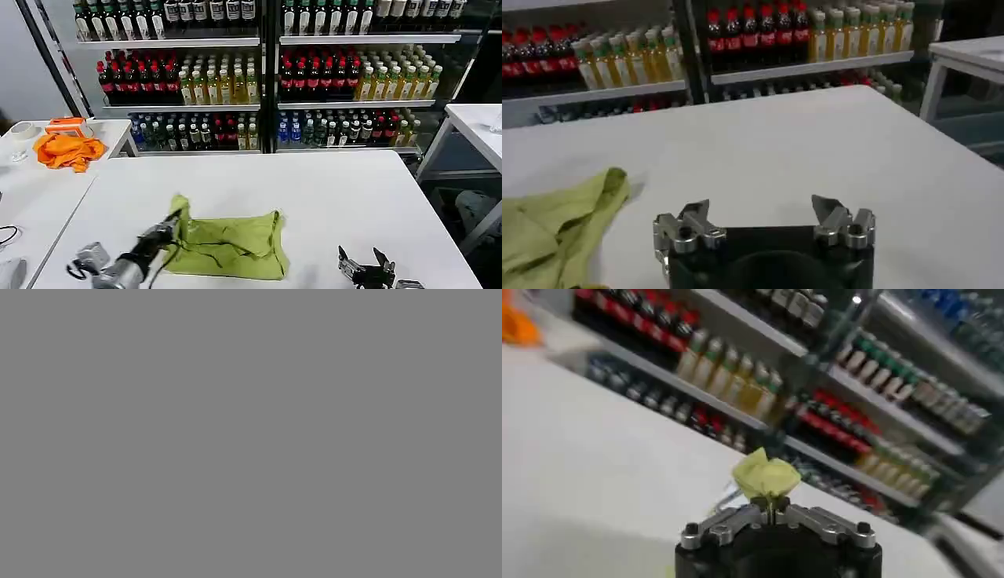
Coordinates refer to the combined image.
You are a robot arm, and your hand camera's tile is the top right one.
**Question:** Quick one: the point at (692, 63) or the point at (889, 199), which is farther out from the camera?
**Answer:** The point at (692, 63) sits farther back.

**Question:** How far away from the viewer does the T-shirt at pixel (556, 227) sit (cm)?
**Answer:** It's roughly 32.5 centimeters from the lens.

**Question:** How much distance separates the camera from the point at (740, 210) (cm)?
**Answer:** 33.4 centimeters.

